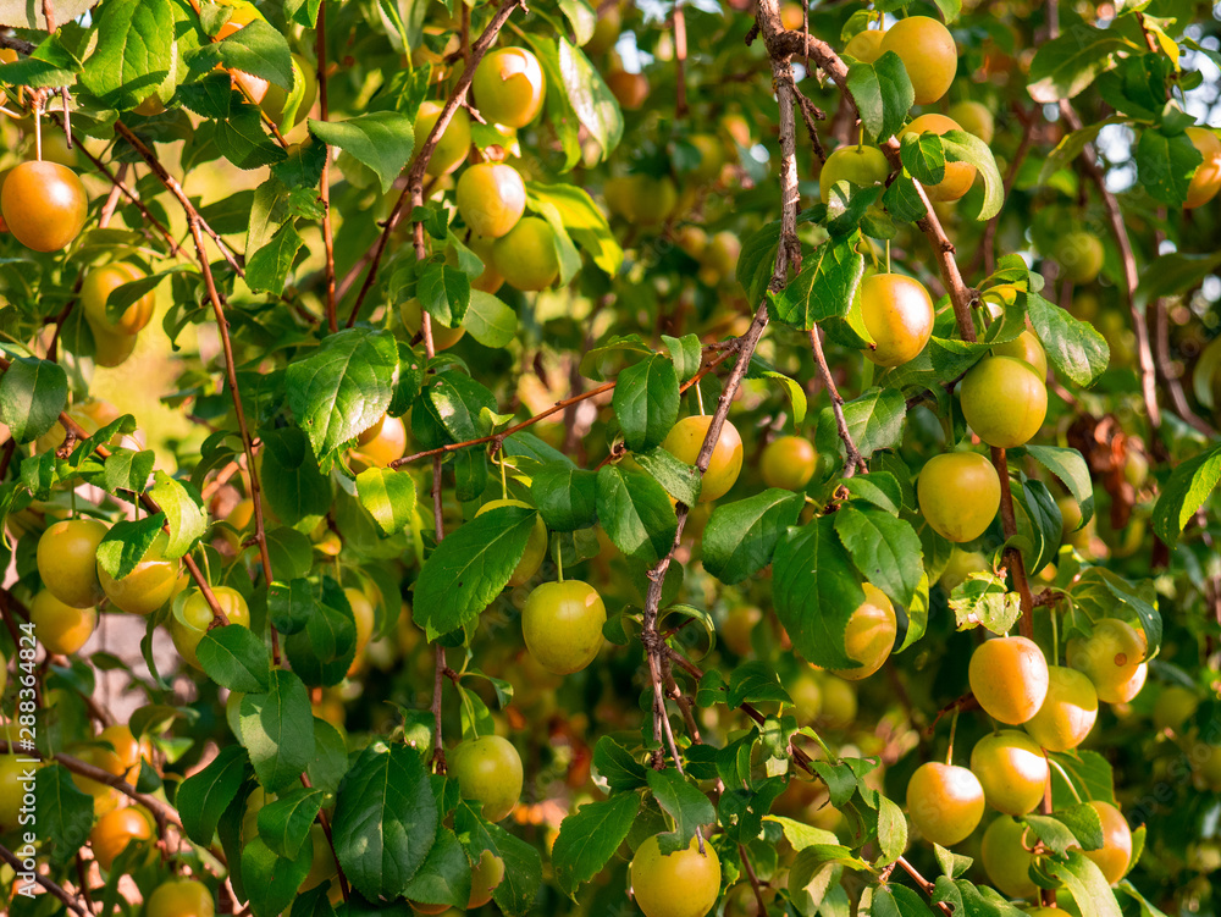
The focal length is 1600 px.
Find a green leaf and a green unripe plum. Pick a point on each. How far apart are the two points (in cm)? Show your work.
Green leaf: at (384, 819), depth ≈ 48.8 cm
Green unripe plum: at (869, 634), depth ≈ 46.5 cm
Gap across the image ≈ 15.6 cm
Depth gap = 48.8 - 46.5 = 2.3 cm
Distance = √(gap across the image² + depth gap²) = √(15.6² + 2.3²) = 15.8 cm
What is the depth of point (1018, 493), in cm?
55.3
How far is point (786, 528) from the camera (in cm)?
46.2
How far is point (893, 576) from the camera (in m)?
0.43
